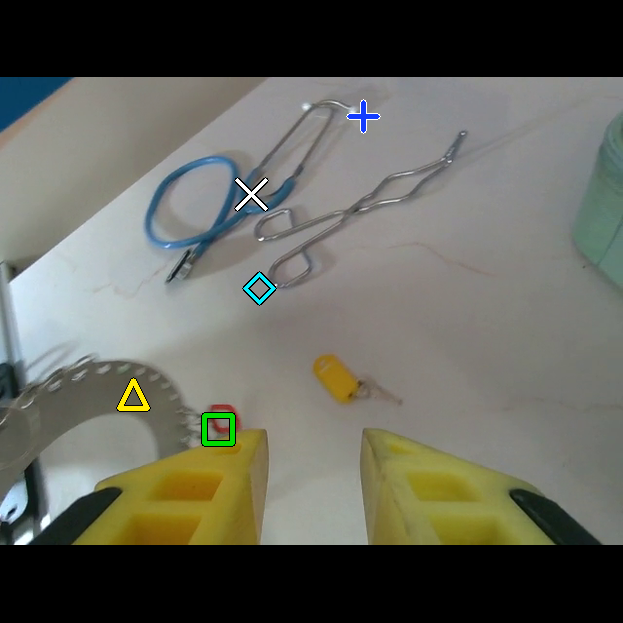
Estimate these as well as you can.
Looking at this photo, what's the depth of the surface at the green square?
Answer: Approx. 0.317 meters
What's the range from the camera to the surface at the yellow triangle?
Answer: Approx. 0.188 meters
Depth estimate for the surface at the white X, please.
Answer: Approx. 0.454 meters
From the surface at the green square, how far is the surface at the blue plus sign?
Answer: Approx. 0.385 meters
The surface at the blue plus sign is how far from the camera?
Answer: Approx. 0.456 meters
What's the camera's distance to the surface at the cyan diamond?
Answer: Approx. 0.381 meters
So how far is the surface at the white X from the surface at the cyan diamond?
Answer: Approx. 0.138 meters
